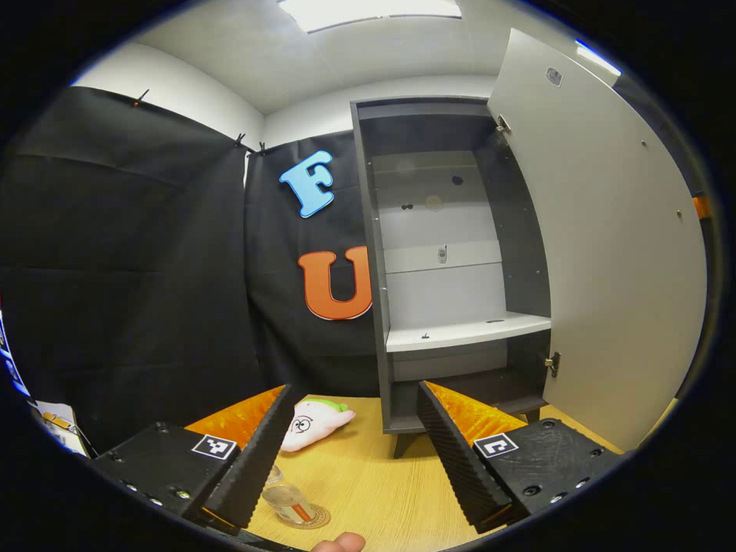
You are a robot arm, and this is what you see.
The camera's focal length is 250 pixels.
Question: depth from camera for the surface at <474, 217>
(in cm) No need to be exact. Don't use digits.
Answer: sixty-eight centimetres

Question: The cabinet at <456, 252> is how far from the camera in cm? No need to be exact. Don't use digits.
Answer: sixty-eight centimetres

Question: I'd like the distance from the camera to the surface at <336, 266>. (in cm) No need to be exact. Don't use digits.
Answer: eighty-nine centimetres

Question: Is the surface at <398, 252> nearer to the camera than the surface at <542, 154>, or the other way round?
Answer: the surface at <542, 154>

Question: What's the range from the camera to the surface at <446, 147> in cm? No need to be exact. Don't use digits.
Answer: sixty-six centimetres

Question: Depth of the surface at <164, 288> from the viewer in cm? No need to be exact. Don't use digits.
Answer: sixty-two centimetres

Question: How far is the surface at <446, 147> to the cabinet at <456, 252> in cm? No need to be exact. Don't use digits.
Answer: thirty-nine centimetres

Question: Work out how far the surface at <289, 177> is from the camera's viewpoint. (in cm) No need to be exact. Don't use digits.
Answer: one hundred three centimetres

